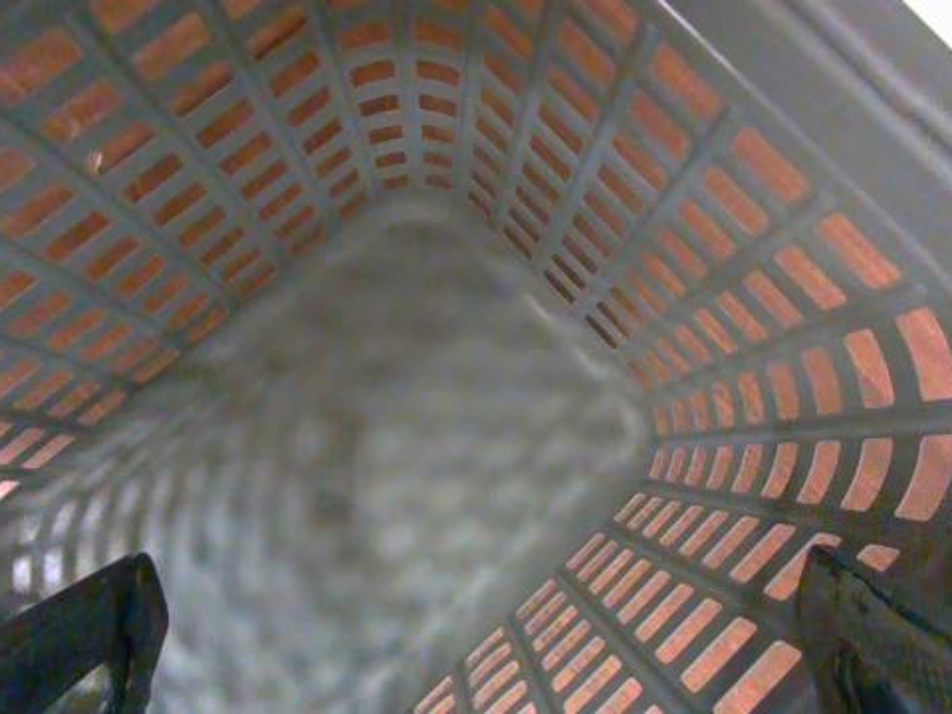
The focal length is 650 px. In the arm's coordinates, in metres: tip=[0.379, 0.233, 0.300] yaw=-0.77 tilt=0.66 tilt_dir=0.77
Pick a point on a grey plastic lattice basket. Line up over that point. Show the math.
Grey plastic lattice basket: pixel (812, 231)
Spot straight below the gripper: (469, 515)
Offset right in the image ~ 0.098 m
Offset up in the image ~ 0.090 m
Image right, in the arm's axes = (cos(yaw), sin(yaw)) = (cos(-0.77), sin(-0.77)) = (0.718, -0.696)
Image up, in the arm's axes = (-sin(yaw), cos(yaw)) = (0.696, 0.718)
Move = offset right * image right + offset up * image up = 0.098 * (0.718, -0.696) + 0.090 * (0.696, 0.718) = (0.133, -0.004) m
Goal = tip + move = (0.379, 0.233) + (0.133, -0.004) = (0.512, 0.229) m
Length of the move = sqrt(0.133**2 + (-0.004)**2) = 0.133 m
Lined up before moving (within 0.02 m)? 0.133 >= 0.02, so no
